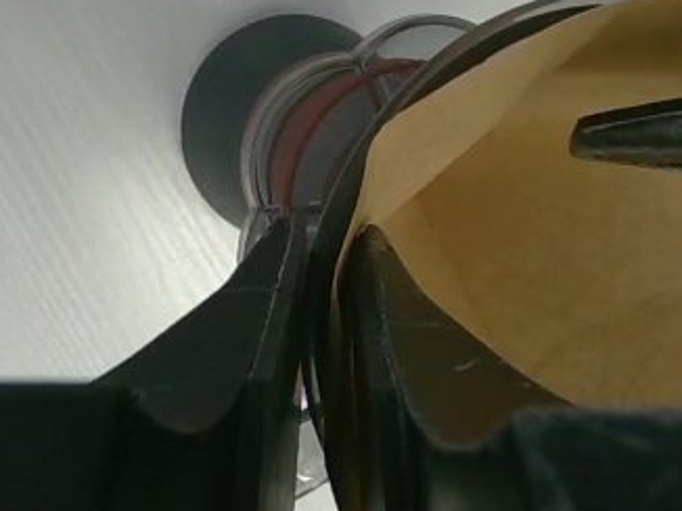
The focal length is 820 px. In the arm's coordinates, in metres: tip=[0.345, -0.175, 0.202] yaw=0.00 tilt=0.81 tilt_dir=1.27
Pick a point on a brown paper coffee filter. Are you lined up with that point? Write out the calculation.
Brown paper coffee filter: at (628, 285)
Going straight down, the gripper lands at: (198, 144)
Error right in the picture ≈ 0.063 m
Error up in the picture ≈ -0.013 m
Picture right, in the arm's axes = (cos(yaw), sin(yaw)) = (cos(0.00), sin(0.00)) = (1.000, 0.000)
Picture up, in the arm's axes = (-sin(yaw), cos(yaw)) = (0.000, 1.000)
Move = error right * picture right + error up * picture up = 0.063 * (1.000, 0.000) + (-0.013) * (0.000, 1.000) = (0.063, -0.013) m
New position = tip + move = (0.345, -0.175) + (0.063, -0.013) = (0.408, -0.188) m
Distance to move = sqrt(0.063^2 + (-0.013)^2) = 0.064 m
Lined up (within 0.02 m)? 0.064 >= 0.02, so no
